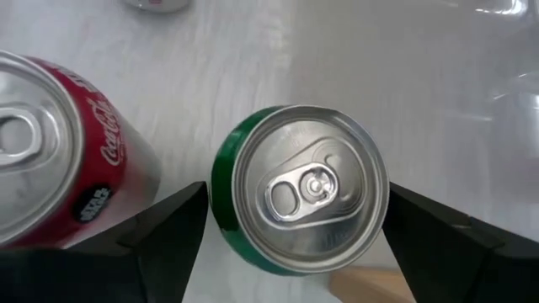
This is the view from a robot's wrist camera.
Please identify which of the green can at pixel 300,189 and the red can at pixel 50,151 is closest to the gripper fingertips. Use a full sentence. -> Among the green can at pixel 300,189 and the red can at pixel 50,151, the end effector's fingertips are closer to the green can.
